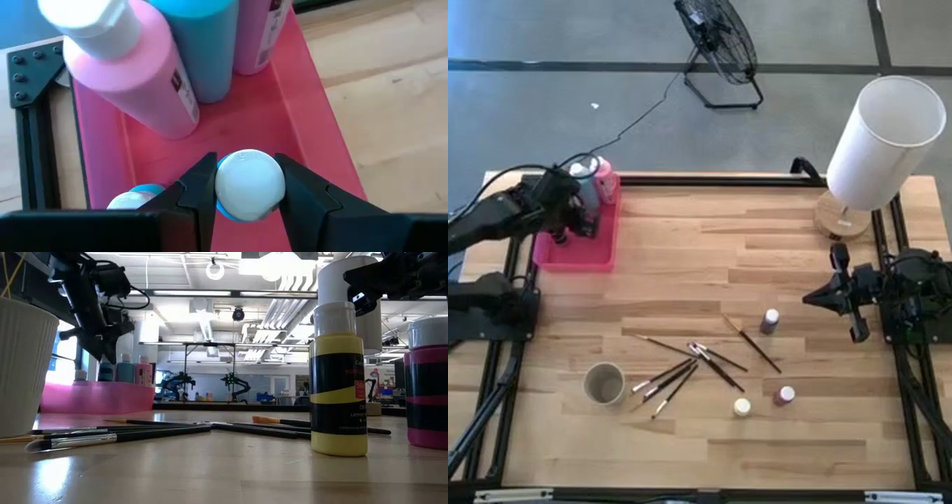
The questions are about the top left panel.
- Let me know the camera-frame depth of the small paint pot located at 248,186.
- 8.6 cm
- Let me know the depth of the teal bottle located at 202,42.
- 12.5 cm
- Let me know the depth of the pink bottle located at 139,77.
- 9.8 cm
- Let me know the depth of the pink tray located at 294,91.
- 22.5 cm
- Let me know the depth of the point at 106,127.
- 20.0 cm
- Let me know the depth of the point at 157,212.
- 3.6 cm
